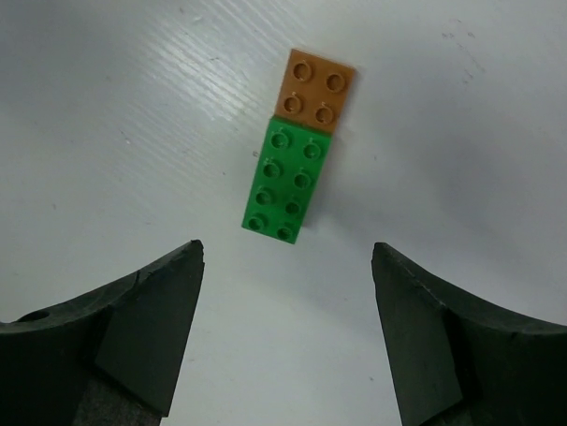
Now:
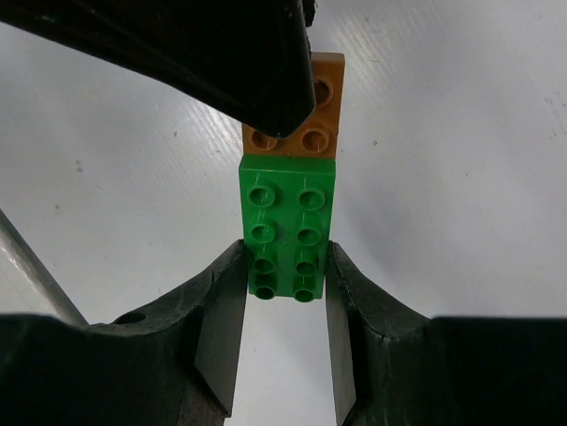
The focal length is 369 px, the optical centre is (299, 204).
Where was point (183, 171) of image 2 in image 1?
[82, 240]
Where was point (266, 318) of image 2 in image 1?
[227, 351]
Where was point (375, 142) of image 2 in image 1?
[255, 154]
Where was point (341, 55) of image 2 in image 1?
moved
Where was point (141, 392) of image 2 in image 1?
on the gripper
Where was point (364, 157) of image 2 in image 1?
[250, 173]
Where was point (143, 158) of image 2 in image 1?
[39, 238]
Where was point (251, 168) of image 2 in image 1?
moved
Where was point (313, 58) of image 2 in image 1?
moved
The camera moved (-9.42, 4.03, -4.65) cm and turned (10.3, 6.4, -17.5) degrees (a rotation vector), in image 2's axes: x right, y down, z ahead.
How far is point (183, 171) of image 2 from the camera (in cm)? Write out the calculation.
Same point in image 1: (82, 240)
Lens distortion: small
Corrected for the turn = (82, 240) rotated by (-10.3, -6.4, 17.5) degrees = (7, 232)
Shift in x = 7 - 183 = -176 px
Pixels from centre = 7 - 299 = -292 px
Depth = (focal length × move right - pixels from centre × move ahead) / shift = (369 × (-9.42) - (-292) × (-4.65)) / (-176) = (-3475.98 - 1357.8) / (-176) = -4833.78 / (-176) = 27.5 cm
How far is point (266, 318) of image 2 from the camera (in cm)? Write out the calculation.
Same point in image 1: (227, 351)
Lens distortion: small
Corrected for the turn = (227, 351) rotated by (-10.3, -6.4, 17.5) degrees = (117, 401)
Shift in x = 117 - 266 = -149 px
Pixels from centre = 117 - 299 = -182 px
Depth = (focal length × move right - pixels from centre × move ahead) / shift = (369 × (-9.42) - (-182) × (-4.65)) / (-149) = (-3475.98 - 846.3) / (-149) = -4322.28 / (-149) = 29.0 cm
